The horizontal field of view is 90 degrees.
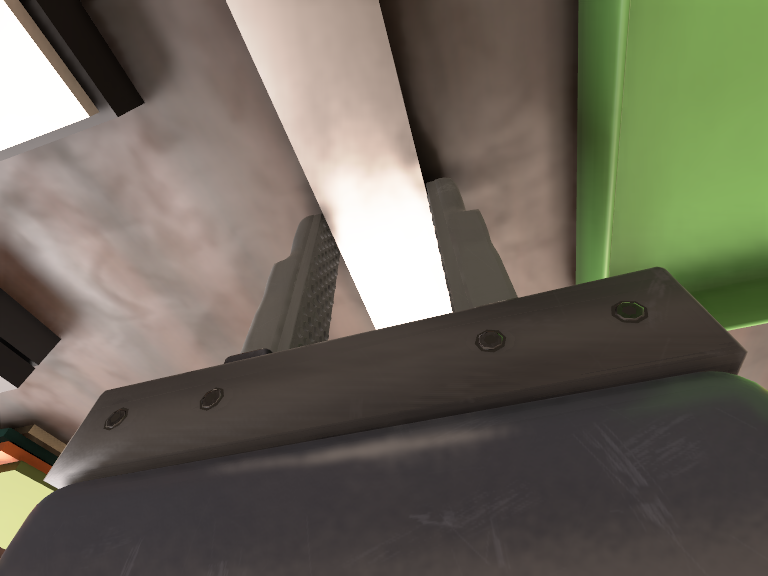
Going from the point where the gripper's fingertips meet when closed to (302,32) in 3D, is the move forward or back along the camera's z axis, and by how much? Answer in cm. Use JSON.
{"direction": "back", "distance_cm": 4.3}

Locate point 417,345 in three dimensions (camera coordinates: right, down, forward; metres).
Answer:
(0.006, 0.010, 0.065)

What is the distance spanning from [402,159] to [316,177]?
0.032m

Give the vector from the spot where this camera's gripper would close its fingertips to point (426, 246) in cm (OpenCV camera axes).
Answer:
(1.9, 1.0, 0.6)

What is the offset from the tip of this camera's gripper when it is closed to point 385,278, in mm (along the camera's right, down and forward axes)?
(2, 23, 17)

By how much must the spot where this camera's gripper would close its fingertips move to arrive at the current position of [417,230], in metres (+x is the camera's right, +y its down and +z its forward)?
(0.015, 0.004, 0.001)

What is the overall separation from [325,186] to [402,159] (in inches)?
1.17

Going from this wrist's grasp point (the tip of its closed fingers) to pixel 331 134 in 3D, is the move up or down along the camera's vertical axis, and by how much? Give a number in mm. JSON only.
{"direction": "up", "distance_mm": 24}

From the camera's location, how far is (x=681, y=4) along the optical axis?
0.384 feet

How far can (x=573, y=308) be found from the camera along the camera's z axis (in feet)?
0.202

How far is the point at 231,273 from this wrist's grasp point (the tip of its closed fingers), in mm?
78

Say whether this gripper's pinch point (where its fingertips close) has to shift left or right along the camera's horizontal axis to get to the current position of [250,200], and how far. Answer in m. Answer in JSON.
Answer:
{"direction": "left", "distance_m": 0.053}

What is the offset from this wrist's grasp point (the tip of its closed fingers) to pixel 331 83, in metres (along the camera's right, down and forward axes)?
(-0.015, -0.036, -0.034)

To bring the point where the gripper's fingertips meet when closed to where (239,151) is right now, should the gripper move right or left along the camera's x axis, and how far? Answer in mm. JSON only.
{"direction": "left", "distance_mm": 53}

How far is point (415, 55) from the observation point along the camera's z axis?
0.417 feet

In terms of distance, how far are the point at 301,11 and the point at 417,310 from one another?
12.2cm

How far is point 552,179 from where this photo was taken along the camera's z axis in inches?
6.08

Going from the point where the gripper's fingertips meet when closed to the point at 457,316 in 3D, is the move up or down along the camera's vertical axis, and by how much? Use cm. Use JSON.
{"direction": "down", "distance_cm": 3.2}

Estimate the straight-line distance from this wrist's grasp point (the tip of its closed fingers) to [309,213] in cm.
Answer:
3.2

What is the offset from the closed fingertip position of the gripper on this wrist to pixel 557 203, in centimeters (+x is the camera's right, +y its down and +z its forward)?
(7.4, -0.8, 0.7)
